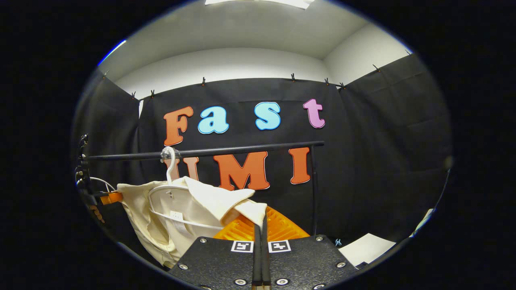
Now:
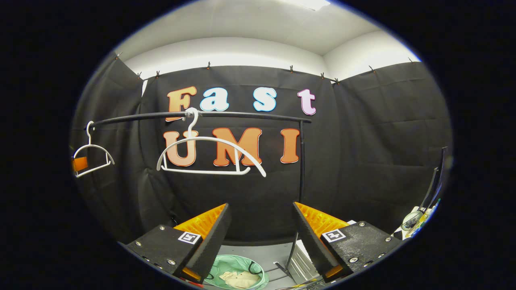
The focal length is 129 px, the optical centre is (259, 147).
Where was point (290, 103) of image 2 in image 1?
[296, 117]
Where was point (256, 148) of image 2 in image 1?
[263, 171]
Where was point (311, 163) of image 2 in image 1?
[323, 180]
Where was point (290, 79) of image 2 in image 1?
[292, 90]
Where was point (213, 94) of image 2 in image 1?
[211, 114]
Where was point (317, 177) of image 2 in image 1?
[331, 194]
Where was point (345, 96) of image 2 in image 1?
[354, 102]
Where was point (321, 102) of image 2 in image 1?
[329, 111]
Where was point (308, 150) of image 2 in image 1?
[320, 166]
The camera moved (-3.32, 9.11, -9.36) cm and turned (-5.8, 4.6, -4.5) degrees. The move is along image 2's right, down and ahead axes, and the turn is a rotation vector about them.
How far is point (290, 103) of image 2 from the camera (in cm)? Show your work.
Same point in image 1: (296, 117)
Lens distortion: too large to triangulate
Depth ≈ 104.7 cm
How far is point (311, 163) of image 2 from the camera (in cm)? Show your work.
Same point in image 1: (323, 180)
Lens distortion: too large to triangulate
Depth ≈ 107.1 cm
